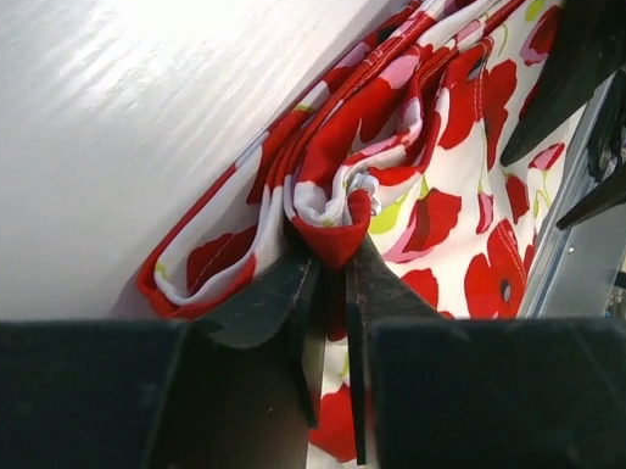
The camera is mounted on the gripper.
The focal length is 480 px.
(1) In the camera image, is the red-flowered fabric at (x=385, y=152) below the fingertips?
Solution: no
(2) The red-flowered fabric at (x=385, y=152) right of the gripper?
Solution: yes
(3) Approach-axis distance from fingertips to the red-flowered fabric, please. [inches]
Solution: 0.8 inches
